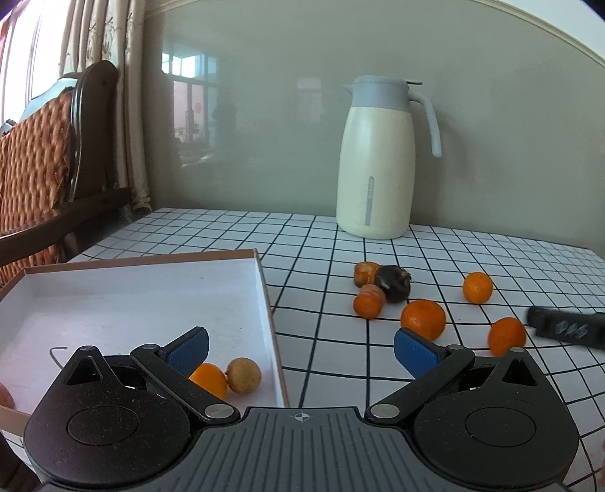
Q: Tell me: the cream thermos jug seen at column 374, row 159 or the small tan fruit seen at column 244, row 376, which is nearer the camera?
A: the small tan fruit
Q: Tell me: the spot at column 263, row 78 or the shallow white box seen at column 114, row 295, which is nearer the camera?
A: the shallow white box seen at column 114, row 295
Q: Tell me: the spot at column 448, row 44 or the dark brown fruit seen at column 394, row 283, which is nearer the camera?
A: the dark brown fruit seen at column 394, row 283
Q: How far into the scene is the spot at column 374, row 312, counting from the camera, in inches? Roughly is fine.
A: Approximately 10 inches.
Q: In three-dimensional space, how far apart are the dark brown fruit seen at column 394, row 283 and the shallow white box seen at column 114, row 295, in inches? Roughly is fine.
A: 12 inches
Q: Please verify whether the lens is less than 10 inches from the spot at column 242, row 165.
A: no
